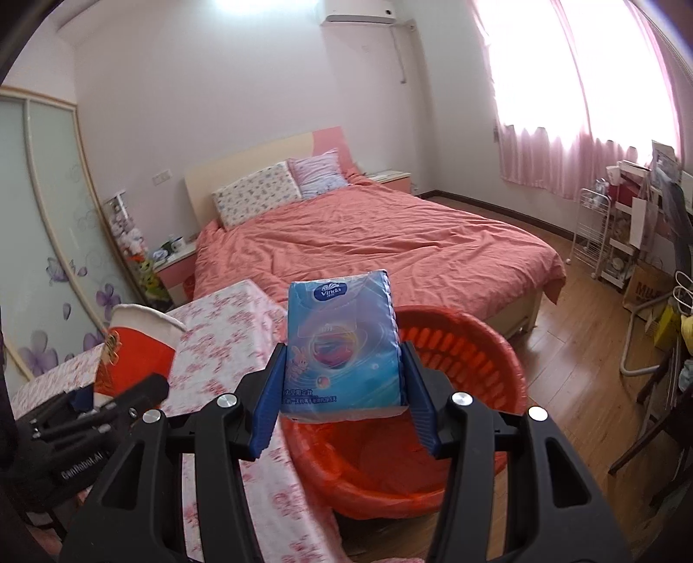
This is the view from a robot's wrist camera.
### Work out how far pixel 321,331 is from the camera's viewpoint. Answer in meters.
0.116

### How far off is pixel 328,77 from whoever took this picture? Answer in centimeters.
204.8

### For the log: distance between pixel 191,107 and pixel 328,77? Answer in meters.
1.331

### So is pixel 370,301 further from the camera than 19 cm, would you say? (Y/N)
N.

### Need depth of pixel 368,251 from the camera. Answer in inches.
45.3

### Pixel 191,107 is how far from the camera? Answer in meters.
1.669

